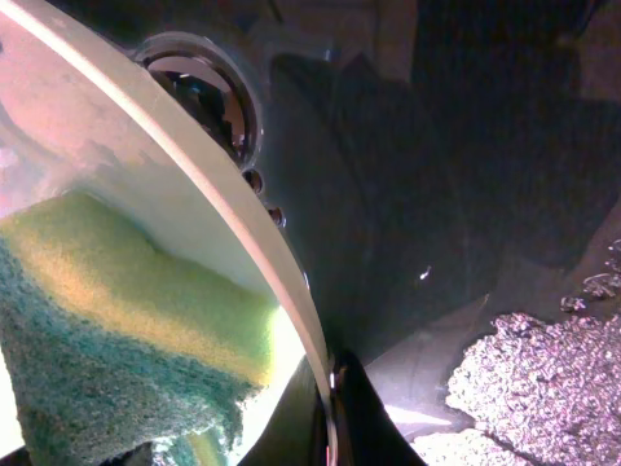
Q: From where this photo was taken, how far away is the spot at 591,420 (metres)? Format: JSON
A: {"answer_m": 0.092}
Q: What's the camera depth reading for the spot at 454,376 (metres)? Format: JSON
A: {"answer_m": 0.097}
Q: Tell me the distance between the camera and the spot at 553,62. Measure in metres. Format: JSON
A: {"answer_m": 0.060}
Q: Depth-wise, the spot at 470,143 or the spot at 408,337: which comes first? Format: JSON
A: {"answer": "spot at 470,143"}
